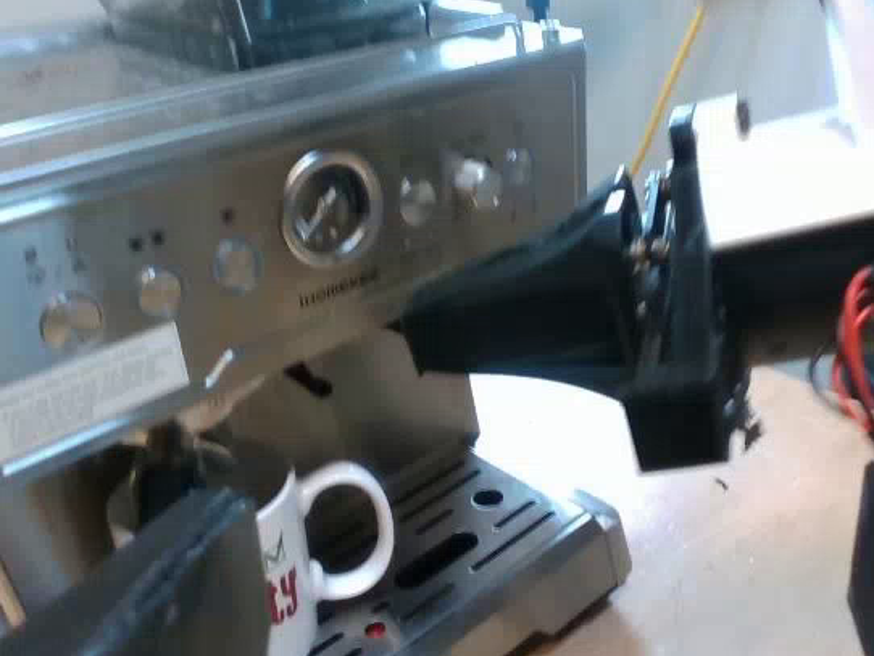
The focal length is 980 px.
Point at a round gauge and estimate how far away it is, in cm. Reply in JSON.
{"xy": [331, 197], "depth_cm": 37.8}
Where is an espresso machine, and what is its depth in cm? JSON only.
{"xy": [287, 134], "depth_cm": 35.5}
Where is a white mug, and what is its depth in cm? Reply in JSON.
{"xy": [299, 584], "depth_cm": 45.6}
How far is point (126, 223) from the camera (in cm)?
31.9
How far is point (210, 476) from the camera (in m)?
0.438
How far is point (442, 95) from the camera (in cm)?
40.2
